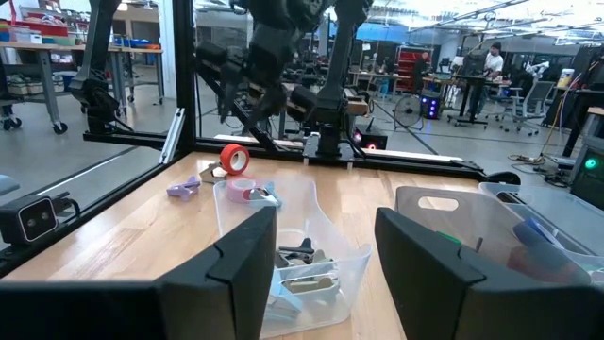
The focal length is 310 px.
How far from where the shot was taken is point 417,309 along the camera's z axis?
76 mm

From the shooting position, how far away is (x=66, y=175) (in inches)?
95.76

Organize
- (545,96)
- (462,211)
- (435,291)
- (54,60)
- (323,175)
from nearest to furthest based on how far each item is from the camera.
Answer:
(435,291)
(462,211)
(323,175)
(54,60)
(545,96)

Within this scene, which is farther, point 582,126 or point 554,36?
point 554,36

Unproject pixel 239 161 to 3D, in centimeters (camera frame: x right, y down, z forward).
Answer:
(-13.2, -2.0, 66.2)

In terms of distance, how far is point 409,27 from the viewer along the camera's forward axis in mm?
4561

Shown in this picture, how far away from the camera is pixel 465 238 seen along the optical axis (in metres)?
0.444

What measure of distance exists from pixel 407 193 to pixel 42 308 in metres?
0.440

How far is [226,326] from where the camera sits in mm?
58

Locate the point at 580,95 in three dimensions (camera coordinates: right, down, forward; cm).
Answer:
(307.1, -81.6, 332.6)

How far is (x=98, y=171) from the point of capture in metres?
2.550

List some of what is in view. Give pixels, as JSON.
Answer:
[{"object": "tub", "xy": [348, 255]}]

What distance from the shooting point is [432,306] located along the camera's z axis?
2.73 inches

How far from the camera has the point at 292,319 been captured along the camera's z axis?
289 mm

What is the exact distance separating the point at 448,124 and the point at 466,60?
958mm

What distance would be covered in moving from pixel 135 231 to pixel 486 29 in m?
5.480

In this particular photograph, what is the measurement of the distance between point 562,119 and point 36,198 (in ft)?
15.313

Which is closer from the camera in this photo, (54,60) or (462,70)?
(54,60)
